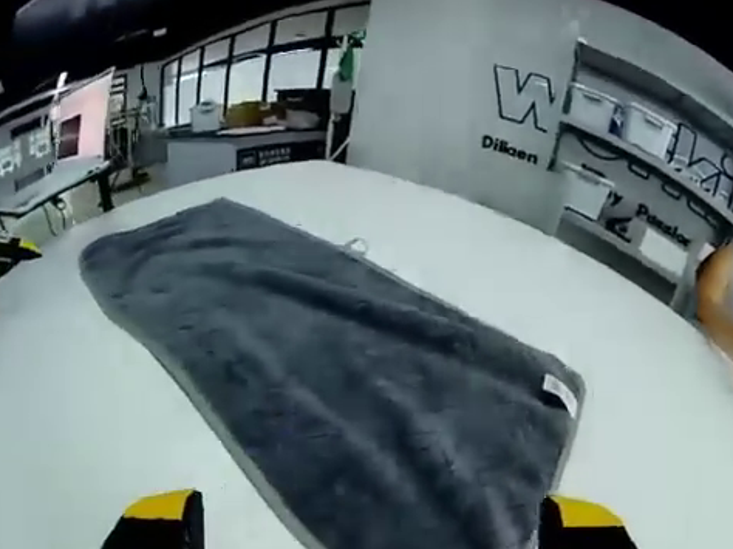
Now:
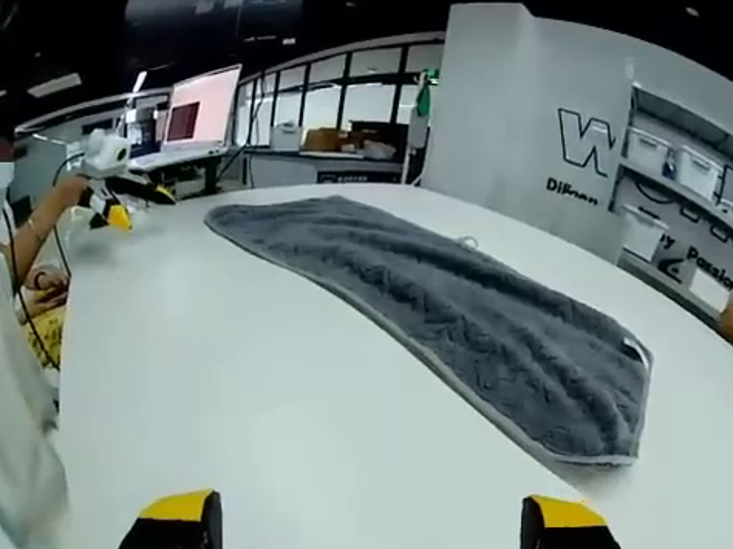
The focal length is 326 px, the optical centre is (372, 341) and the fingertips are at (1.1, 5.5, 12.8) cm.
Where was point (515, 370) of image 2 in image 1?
[361, 481]
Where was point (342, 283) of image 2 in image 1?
[175, 359]
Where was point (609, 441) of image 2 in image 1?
out of view
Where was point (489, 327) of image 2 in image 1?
[334, 413]
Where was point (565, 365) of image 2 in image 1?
[438, 462]
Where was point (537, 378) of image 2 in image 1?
[392, 488]
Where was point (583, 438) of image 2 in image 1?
out of view
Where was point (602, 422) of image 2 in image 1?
[477, 545]
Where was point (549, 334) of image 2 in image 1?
[432, 395]
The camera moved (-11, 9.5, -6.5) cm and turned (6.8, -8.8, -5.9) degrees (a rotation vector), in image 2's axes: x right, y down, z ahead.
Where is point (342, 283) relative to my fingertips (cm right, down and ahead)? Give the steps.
In image 1: (175, 359)
Lens distortion: too large to triangulate
Estimated depth ≈ 35.1 cm
Right of the camera = (x − centre x) × depth ÷ focal length = (342 − 372) × 35.1 ÷ 326 = -3.2 cm
Down from the camera = (y − centre y) × depth ÷ focal length = (283 − 341) × 35.1 ÷ 326 = -6.2 cm
From the fingertips = (right, down, depth) − fingertips = (-3.2, -6.2, 35.1) − (1.1, 5.5, 12.8) = (-4.3, -11.7, 22.3) cm
Between the fingers? no
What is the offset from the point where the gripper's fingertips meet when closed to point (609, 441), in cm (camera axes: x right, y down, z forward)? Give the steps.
In image 1: out of view, so can't triangulate
Estimated depth ≈ 19.9 cm
Right of the camera ≈ 18.7 cm
Down from the camera ≈ 7.9 cm
From the fingertips = (right, down, depth) − fingertips = (18.7, 7.9, 19.9) − (1.1, 5.5, 12.8) = (17.6, 2.4, 7.1) cm
Between the fingers? no
